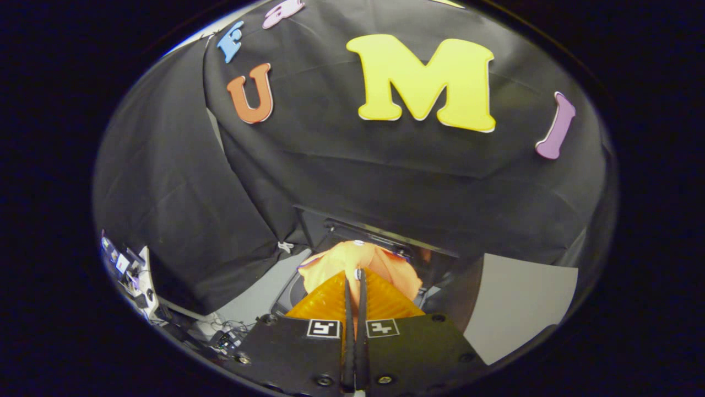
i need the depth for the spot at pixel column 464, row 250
72.4 centimeters
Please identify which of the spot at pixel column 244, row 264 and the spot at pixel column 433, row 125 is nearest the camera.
the spot at pixel column 433, row 125
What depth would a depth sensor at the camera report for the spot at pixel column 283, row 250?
129.8 centimeters
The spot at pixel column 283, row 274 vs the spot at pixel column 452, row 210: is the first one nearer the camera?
nope
